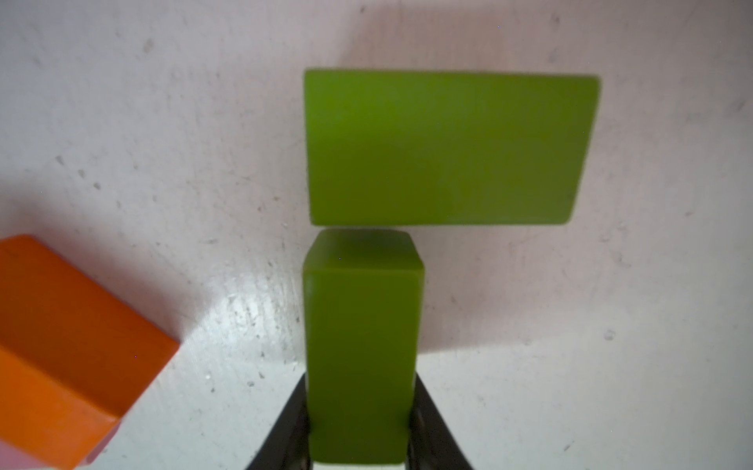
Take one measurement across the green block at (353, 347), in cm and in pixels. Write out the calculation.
True size ≈ 3.0 cm
Endpoints: (305, 347), (417, 348)
Size in the image = √((417 − 305)² + (348 − 347)²) = 112 px
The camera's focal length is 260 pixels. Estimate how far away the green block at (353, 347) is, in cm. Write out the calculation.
Distance = focal length × true size / size in the image = 260 × 3.0 / 112 = 7.0 cm
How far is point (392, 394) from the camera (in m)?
0.074
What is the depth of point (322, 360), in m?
0.070
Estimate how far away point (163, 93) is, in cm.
7.5
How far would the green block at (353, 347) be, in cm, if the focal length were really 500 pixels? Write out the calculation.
Distance = focal length × true size / size in the image = 500 × 3.0 / 112 = 13.4 cm
